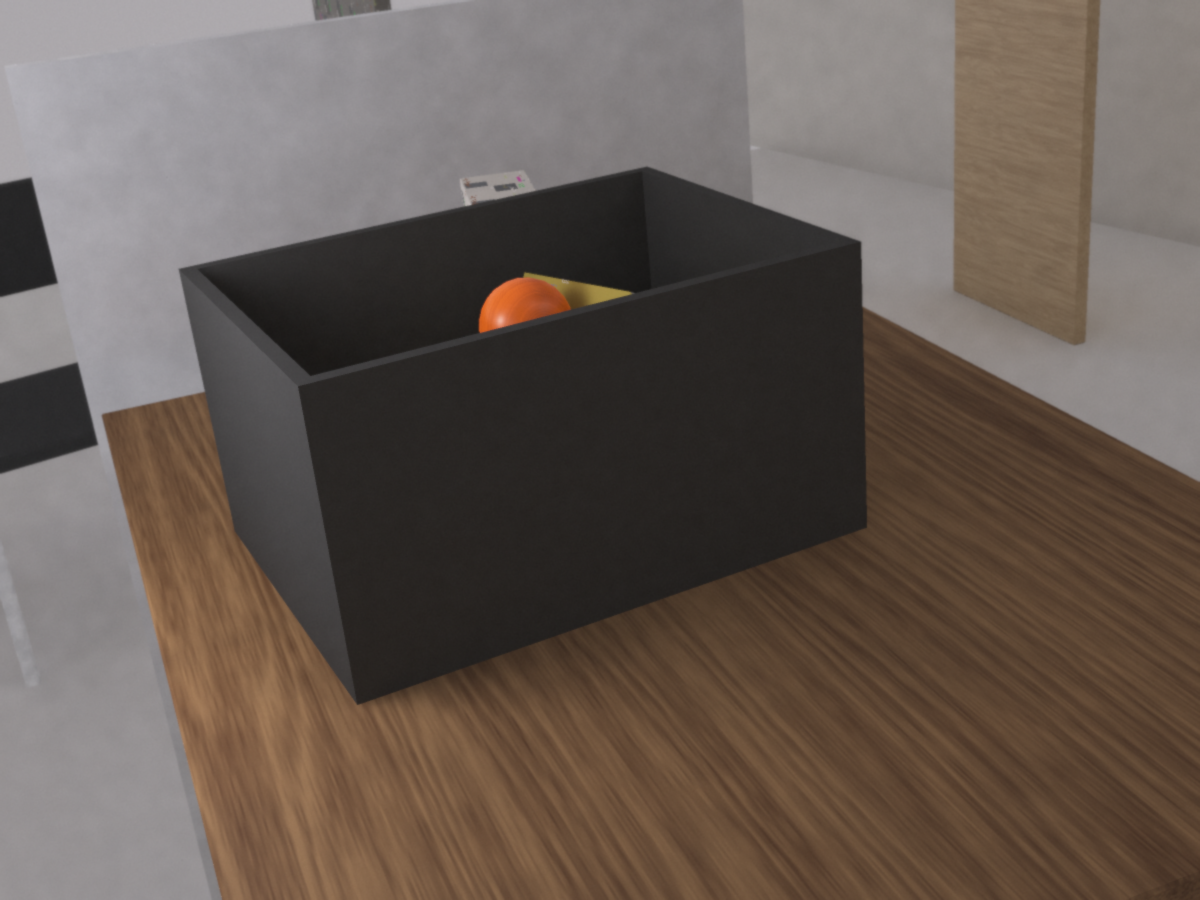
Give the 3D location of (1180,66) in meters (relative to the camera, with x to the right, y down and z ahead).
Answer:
(1.710, -1.129, 4.441)

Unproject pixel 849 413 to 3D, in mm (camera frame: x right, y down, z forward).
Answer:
(178, -26, 1074)

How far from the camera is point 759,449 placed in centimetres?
104.7

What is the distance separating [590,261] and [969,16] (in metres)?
3.096

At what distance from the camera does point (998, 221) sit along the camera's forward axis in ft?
13.506

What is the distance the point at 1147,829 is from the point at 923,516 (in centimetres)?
37.3

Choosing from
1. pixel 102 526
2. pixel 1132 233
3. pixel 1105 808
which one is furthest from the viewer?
pixel 1132 233

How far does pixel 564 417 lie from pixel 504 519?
7.6 centimetres

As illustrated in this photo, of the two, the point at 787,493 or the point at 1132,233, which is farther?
the point at 1132,233

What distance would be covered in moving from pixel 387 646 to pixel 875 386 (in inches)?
23.07

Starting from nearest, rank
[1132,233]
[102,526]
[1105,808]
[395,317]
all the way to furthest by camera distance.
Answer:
1. [1105,808]
2. [395,317]
3. [102,526]
4. [1132,233]

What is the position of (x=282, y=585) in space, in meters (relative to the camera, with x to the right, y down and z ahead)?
(-0.229, 0.098, 1.086)

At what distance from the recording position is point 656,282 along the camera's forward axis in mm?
1293

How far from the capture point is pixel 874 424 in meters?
1.286

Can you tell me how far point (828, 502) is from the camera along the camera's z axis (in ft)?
3.584

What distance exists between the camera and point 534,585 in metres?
0.996

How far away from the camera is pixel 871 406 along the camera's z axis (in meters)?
1.322

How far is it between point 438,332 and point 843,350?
347 mm

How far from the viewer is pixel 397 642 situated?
961 mm

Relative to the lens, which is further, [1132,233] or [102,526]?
[1132,233]

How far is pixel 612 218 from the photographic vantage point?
126.4 centimetres

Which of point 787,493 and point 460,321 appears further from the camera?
point 460,321

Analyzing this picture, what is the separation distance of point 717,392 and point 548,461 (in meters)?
0.129
